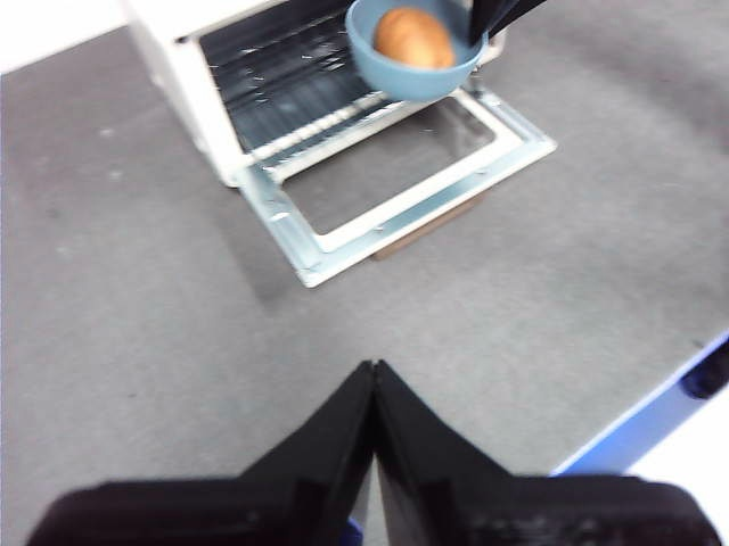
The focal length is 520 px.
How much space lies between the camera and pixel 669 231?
0.514m

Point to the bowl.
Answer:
(409, 76)

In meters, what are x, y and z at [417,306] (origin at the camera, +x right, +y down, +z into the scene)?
(0.042, 0.031, 0.489)

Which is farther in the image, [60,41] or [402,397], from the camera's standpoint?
[60,41]

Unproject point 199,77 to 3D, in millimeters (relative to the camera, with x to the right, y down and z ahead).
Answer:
(-141, -160, 424)

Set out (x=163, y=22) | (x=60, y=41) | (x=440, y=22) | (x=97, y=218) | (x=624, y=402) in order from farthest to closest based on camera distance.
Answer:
(x=60, y=41), (x=97, y=218), (x=440, y=22), (x=624, y=402), (x=163, y=22)

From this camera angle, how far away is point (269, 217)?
0.494 metres

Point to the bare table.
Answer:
[137, 296]

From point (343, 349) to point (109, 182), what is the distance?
340 millimetres

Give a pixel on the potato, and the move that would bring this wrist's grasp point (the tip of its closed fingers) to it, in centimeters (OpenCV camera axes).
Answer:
(411, 38), offset (3.1, -22.8, 31.2)

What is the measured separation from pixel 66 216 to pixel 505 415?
1.627ft

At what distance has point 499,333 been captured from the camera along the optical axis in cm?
47.0

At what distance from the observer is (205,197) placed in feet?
1.865

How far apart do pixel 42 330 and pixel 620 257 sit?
0.558m

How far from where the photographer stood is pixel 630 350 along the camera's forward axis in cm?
45.5

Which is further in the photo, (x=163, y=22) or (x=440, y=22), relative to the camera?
(x=440, y=22)

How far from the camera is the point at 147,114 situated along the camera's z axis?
2.096ft

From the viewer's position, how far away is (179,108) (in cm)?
54.8

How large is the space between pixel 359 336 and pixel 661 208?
33.4cm

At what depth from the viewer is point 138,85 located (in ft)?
2.182
